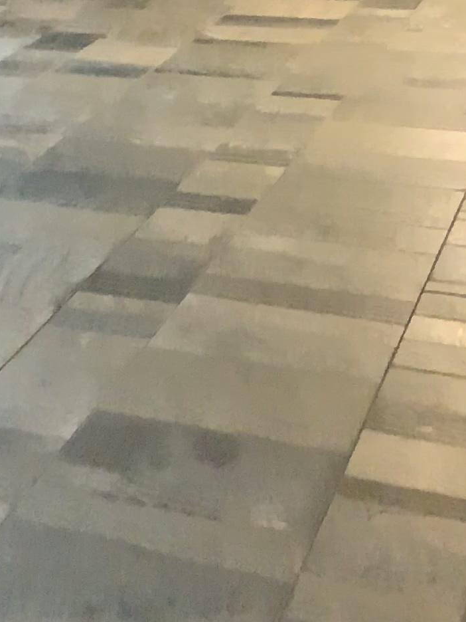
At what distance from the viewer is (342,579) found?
1968 mm

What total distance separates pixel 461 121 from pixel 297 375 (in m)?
1.56

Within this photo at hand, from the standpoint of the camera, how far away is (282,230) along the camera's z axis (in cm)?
309

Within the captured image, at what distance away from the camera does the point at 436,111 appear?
12.3 ft

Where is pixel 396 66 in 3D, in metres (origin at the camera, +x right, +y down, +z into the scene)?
(0.66, -0.98, 4.17)

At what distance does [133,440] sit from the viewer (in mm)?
2352

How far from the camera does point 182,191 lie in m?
3.36

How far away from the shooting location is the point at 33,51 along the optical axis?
469 centimetres

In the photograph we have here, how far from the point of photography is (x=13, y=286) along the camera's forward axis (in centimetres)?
296

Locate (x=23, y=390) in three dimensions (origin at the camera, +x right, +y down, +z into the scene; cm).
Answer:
(-49, 18, 254)

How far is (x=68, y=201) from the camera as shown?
3371 millimetres

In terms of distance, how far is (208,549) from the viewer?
2063mm

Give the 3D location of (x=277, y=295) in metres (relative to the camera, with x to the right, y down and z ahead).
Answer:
(0.12, -0.04, 2.80)

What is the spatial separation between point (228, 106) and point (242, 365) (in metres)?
1.65
